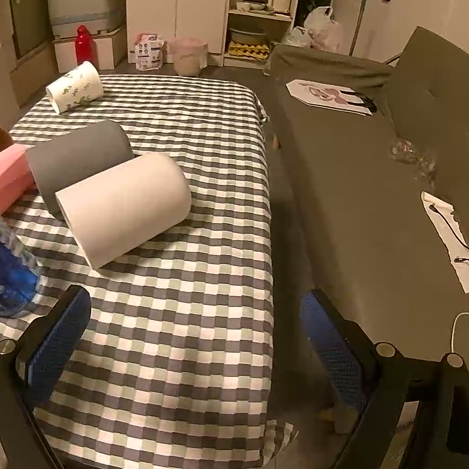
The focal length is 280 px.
| the white cylindrical cup at [127, 204]_width | 6.6 centimeters. |
| closest between the white cylindrical cup at [127, 204] and the grey cylindrical cup at [83, 152] | The white cylindrical cup. |
